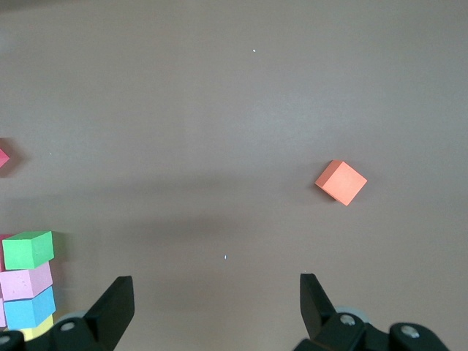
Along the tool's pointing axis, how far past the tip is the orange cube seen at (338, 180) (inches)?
14.4 in

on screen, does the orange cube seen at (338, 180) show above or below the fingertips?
above

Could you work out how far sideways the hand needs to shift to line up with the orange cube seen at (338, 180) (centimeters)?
20.7 cm to the right

